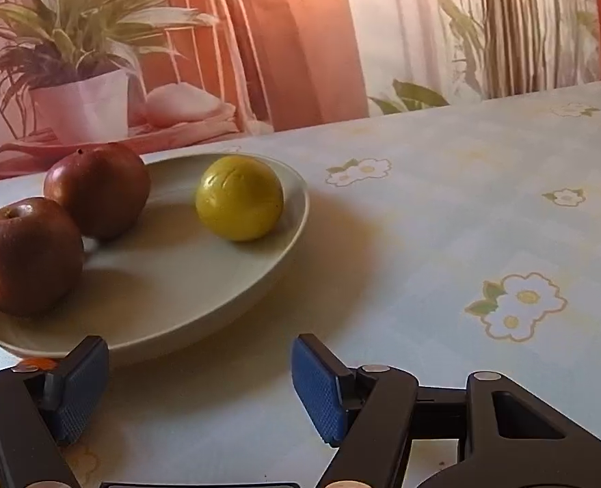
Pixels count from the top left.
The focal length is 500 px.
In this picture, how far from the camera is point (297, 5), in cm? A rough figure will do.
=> 50 cm
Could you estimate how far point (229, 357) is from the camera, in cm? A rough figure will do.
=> 22 cm
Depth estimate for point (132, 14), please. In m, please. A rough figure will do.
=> 0.50 m
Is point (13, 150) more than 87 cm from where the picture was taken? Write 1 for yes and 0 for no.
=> 0
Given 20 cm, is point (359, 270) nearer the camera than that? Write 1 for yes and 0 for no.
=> 0
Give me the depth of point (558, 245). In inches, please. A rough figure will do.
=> 9 in
